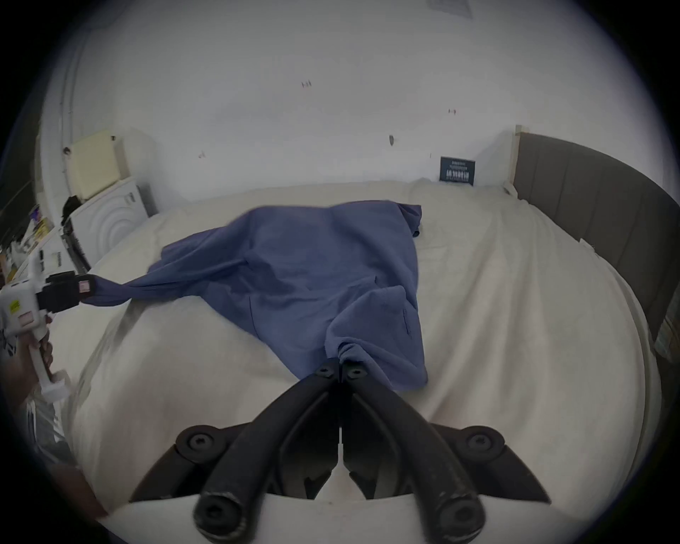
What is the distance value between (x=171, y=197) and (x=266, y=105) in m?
0.926

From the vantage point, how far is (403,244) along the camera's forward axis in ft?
0.882

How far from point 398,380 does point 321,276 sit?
0.152m

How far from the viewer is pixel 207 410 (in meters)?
0.141

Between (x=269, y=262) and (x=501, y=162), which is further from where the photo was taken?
(x=501, y=162)

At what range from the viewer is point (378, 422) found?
5.9cm

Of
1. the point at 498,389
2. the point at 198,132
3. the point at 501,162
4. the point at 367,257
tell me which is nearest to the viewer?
the point at 498,389

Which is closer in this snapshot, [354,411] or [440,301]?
[354,411]

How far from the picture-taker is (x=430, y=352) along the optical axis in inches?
6.91

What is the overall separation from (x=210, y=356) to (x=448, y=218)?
0.515 metres

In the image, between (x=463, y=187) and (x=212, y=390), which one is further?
(x=463, y=187)

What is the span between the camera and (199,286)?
27.1 centimetres

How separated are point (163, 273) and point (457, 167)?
106.9 cm

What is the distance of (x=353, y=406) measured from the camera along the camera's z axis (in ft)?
0.249

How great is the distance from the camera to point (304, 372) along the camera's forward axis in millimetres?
164

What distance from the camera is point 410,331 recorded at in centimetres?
17.8

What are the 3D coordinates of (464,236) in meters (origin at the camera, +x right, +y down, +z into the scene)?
(0.243, -0.070, 0.341)

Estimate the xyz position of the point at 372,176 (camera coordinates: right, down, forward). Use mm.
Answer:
(146, -432, 832)

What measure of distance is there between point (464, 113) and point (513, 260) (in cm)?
77.3

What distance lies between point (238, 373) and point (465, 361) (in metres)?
0.231

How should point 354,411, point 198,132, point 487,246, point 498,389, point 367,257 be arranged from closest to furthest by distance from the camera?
point 354,411 → point 498,389 → point 367,257 → point 487,246 → point 198,132

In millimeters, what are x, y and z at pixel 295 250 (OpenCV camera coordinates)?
(-63, -32, 283)

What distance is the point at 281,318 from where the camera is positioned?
0.675ft
